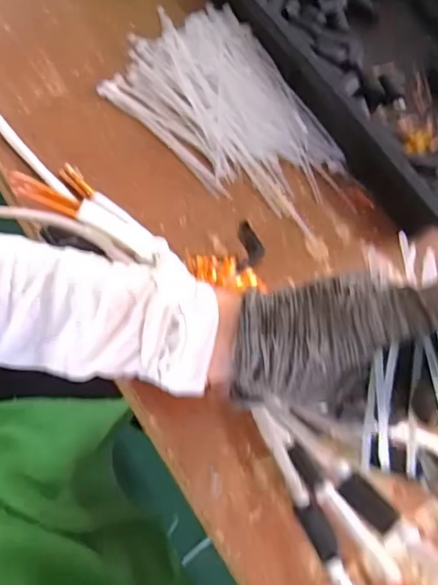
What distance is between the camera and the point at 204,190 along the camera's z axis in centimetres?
42.9

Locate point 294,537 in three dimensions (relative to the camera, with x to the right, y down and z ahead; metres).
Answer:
(0.041, 0.148, 0.358)

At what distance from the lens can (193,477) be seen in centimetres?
36.0

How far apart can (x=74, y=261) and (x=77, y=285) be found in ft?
0.064

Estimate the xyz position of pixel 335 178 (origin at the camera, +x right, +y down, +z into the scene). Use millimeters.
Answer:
(94, -100, 454)

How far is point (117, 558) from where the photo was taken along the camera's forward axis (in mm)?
566

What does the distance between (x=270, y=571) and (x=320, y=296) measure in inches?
6.96

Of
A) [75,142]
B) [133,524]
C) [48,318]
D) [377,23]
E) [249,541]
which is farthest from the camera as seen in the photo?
[133,524]

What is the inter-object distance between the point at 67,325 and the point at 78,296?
0.017m

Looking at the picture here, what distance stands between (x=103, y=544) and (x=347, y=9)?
1.929 feet

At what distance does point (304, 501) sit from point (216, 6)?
0.420m

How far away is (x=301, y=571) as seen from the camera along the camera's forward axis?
35.1 cm

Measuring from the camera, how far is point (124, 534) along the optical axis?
0.592m

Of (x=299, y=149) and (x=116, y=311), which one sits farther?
(x=299, y=149)

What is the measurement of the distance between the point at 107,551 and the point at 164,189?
0.375 meters

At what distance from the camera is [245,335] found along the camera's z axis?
0.287 meters

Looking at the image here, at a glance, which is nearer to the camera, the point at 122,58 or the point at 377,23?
the point at 122,58

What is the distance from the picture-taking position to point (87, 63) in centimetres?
45.7

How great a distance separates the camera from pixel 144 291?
0.966 feet

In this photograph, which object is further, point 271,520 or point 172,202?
point 172,202

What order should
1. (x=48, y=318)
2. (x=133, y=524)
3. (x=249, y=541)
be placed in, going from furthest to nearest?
(x=133, y=524) > (x=249, y=541) > (x=48, y=318)

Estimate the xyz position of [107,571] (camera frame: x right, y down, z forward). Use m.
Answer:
(-0.117, 0.271, 0.544)

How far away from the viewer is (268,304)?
0.293 m
